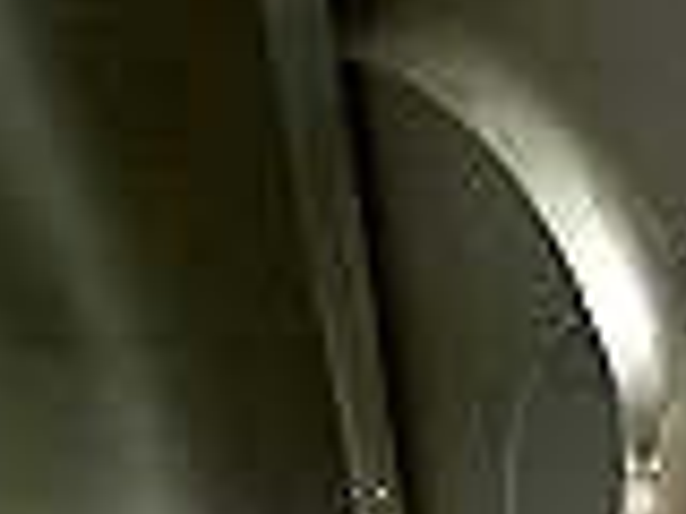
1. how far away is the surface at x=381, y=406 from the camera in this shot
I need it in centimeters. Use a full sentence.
The distance between the camera and the surface at x=381, y=406 comes out to 13.7 centimetres.
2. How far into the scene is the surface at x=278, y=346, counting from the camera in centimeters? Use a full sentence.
In this image, the depth of the surface at x=278, y=346 is roughly 13.5 centimetres.
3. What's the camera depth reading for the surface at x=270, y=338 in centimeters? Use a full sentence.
As far as I can tell, the surface at x=270, y=338 is 13.5 centimetres from the camera.
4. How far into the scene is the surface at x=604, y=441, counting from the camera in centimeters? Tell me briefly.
The surface at x=604, y=441 sits 10.4 centimetres from the camera.
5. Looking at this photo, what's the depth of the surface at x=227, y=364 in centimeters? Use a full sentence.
Seen from the camera, the surface at x=227, y=364 lies at a depth of 14.1 centimetres.
